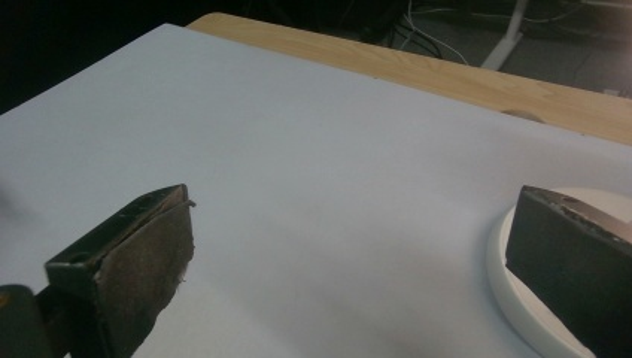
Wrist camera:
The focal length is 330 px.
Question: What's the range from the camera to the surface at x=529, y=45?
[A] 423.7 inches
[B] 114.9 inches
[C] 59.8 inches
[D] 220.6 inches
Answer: [C] 59.8 inches

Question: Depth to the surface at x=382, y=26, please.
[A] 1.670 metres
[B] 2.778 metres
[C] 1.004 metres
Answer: [A] 1.670 metres

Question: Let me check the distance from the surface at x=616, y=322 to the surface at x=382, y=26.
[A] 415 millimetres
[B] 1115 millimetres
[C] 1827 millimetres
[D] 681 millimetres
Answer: [C] 1827 millimetres

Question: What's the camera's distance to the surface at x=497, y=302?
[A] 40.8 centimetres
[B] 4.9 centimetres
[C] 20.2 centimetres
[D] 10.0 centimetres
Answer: [C] 20.2 centimetres

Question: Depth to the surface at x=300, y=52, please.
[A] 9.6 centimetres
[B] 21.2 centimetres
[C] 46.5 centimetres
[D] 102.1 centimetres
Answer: [C] 46.5 centimetres

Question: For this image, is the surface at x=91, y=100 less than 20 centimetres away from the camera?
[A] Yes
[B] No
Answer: [B] No

